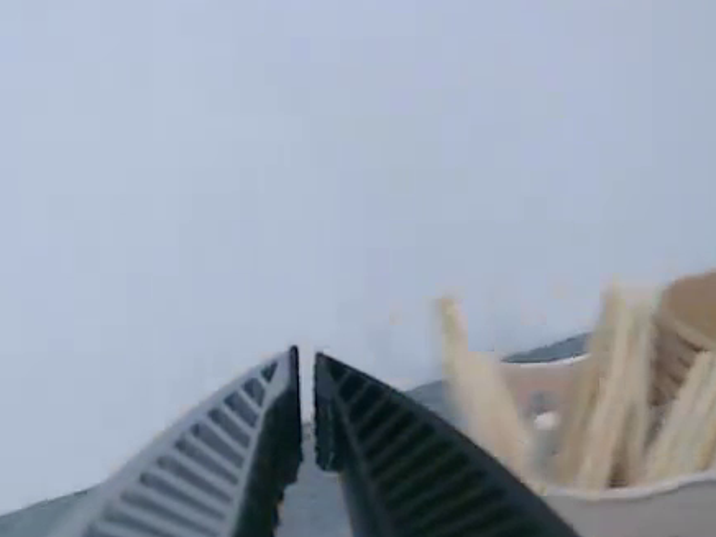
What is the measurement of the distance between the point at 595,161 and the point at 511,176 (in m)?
0.078

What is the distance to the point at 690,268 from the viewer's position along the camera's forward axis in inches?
26.00

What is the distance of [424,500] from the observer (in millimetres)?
94

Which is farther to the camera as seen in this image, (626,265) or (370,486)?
(626,265)

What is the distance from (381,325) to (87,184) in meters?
0.223

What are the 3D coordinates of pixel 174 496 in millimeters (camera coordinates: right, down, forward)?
(-23, 28, 94)

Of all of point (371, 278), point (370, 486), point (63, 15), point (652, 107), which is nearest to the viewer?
point (370, 486)

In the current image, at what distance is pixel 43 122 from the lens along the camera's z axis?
1.279ft

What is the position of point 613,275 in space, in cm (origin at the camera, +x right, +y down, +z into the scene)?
(21.3, 0.5, 62.0)

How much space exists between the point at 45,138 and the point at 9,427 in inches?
6.78

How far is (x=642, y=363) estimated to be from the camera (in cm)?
26.8

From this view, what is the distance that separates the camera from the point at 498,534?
0.086 meters

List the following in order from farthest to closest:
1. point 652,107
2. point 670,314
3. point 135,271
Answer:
point 652,107
point 135,271
point 670,314

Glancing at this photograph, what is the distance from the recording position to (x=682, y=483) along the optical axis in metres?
0.223

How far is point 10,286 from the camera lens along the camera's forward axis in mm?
413

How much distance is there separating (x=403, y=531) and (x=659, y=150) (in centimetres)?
57.3

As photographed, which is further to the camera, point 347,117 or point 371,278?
point 371,278

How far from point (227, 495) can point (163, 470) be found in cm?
1.0

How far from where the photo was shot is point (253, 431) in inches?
4.23

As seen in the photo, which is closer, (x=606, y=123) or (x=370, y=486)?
(x=370, y=486)

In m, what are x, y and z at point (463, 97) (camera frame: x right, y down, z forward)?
(0.072, -0.116, 0.498)

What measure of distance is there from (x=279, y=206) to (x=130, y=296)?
0.346ft

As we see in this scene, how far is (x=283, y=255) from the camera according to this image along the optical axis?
1.570 ft
